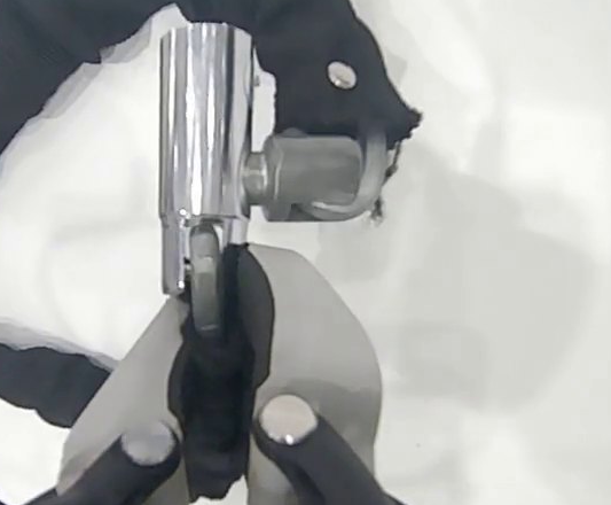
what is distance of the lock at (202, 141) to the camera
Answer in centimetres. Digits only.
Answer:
10.5
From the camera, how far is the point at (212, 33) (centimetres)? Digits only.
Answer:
10.5
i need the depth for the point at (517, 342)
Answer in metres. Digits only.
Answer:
0.183
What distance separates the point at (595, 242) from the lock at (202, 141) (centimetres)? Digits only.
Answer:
12.1
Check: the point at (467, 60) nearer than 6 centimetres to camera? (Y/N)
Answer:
N
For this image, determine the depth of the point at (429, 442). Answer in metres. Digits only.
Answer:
0.201
